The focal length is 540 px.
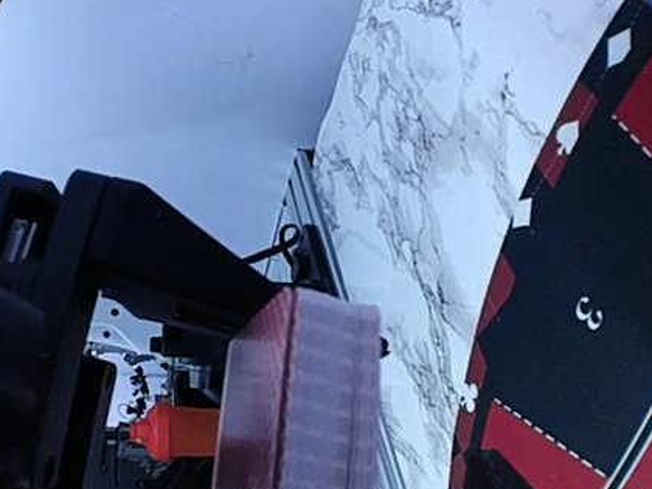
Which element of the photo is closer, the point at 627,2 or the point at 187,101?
the point at 627,2

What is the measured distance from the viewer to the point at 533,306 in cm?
21.5

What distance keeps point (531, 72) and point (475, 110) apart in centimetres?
4.9

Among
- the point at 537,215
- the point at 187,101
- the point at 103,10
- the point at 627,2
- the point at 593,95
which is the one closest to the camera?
the point at 627,2

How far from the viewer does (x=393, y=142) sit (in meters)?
0.370

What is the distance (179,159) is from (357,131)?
10.64 inches

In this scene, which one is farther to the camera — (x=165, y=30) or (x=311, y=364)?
(x=165, y=30)

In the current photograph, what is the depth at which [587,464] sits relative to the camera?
173 mm

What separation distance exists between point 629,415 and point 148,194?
0.541 feet

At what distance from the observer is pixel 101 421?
0.142 m

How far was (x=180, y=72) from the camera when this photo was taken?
0.539m

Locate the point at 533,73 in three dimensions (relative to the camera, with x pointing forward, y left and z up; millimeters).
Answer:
(225, -95, 77)

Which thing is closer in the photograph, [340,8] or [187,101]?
[340,8]

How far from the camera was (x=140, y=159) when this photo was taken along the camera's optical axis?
0.611 m

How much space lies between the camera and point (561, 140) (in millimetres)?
203

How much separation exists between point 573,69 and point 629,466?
156mm

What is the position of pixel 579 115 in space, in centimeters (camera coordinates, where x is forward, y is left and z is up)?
(19.2, -10.1, 5.0)

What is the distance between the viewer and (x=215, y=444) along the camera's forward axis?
0.791 m

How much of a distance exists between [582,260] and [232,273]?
5.39 inches

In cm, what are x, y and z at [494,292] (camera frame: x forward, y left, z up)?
(24.3, -7.9, -2.3)

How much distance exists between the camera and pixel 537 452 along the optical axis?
0.200 metres

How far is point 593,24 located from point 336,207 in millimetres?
312

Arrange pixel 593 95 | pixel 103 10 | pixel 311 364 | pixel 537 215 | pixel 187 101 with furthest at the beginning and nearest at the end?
pixel 187 101
pixel 103 10
pixel 537 215
pixel 593 95
pixel 311 364
